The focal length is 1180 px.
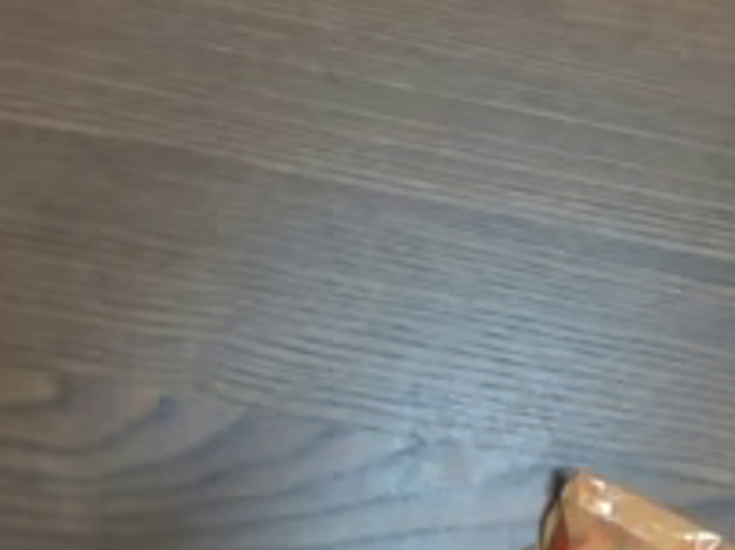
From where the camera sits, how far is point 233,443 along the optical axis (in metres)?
0.430

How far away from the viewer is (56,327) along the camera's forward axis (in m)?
0.429

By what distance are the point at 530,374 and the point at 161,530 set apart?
0.488 feet

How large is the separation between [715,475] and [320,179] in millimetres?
193

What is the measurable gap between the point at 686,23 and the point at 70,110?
0.814 feet

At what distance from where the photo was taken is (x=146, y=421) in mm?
427

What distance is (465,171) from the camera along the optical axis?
18.15 inches

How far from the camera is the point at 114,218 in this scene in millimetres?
439

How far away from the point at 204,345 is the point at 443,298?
0.299 feet

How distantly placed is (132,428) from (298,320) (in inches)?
2.82

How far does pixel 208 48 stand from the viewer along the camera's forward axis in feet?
1.495

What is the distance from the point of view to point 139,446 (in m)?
0.425

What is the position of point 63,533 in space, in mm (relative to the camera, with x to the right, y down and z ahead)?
(-106, 91, 417)

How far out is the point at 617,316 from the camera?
18.06 inches

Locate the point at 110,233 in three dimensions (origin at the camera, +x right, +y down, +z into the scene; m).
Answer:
(-0.092, -0.014, 0.438)

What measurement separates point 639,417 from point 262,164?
175 mm

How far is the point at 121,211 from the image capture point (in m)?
0.440

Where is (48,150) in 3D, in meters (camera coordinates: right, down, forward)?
(-0.115, -0.045, 0.440)
